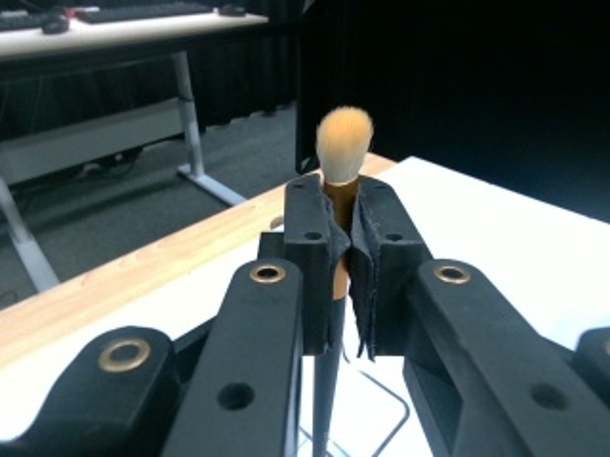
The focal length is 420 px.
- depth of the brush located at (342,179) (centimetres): 11.0
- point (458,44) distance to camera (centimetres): 102.9
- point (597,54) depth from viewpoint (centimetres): 78.4
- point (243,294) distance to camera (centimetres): 7.0
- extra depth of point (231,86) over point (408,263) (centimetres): 234.8
